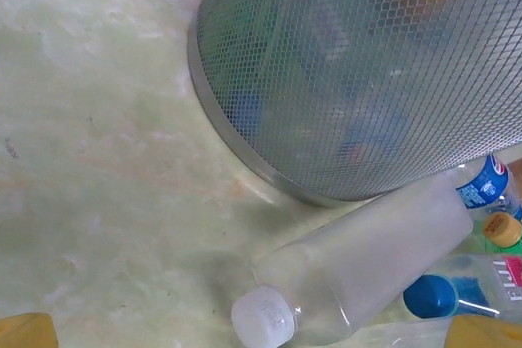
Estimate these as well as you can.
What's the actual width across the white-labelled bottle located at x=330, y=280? 56 millimeters
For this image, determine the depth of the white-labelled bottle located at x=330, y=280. 204 millimeters
